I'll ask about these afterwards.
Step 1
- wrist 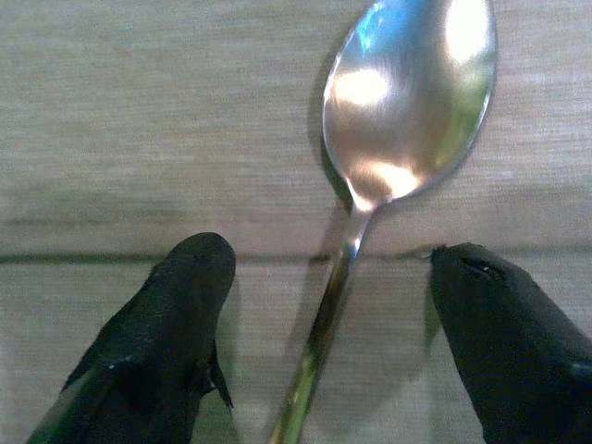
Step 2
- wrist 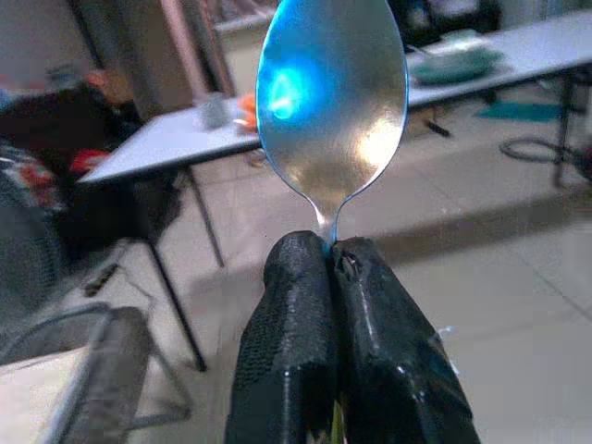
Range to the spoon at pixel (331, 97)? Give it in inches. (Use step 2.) 4.4 in.
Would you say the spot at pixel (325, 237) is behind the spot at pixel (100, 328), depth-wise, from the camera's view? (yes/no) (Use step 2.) No.
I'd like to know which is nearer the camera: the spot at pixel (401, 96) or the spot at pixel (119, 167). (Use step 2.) The spot at pixel (401, 96).
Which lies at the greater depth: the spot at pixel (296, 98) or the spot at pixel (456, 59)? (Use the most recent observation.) The spot at pixel (456, 59).
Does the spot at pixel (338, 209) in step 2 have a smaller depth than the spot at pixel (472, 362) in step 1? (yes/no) No.
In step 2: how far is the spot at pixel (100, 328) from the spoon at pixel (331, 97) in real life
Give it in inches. 31.7 in.
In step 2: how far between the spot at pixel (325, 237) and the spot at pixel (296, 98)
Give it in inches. 1.7 in.
